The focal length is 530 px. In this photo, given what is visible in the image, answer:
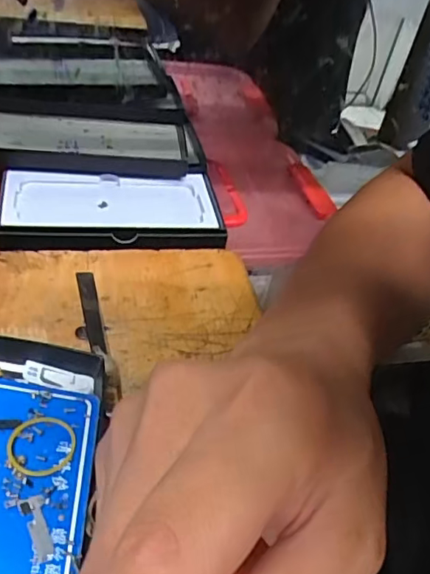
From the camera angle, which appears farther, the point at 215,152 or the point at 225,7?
the point at 215,152

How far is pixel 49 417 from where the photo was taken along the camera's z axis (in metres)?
0.233

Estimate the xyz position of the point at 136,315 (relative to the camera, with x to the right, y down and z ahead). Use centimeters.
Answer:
(-5.0, 2.2, 33.6)

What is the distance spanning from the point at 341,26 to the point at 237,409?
0.533 meters

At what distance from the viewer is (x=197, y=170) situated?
49.9 cm

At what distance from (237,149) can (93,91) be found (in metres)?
0.153

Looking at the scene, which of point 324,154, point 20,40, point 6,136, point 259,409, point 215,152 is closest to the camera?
point 259,409

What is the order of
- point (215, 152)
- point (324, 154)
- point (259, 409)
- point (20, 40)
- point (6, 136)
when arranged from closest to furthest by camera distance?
point (259, 409) → point (6, 136) → point (215, 152) → point (20, 40) → point (324, 154)

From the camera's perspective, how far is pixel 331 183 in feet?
2.224

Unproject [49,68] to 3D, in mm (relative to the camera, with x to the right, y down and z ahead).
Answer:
(-171, -211, 595)

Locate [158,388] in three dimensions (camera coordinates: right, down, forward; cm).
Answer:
(-1.4, 2.7, 12.9)

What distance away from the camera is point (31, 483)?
8.14 inches

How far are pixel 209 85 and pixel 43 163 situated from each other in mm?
308

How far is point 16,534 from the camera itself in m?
0.190

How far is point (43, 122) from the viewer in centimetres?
52.6

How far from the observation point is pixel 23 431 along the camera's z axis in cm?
22.3

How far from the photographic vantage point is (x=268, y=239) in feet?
1.590

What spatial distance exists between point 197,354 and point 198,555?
0.755 ft

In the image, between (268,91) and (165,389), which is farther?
(268,91)

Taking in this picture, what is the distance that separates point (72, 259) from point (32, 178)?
12.7 cm

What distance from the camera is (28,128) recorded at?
514 mm

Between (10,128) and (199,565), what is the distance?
0.495 meters

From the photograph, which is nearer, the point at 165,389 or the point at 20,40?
the point at 165,389
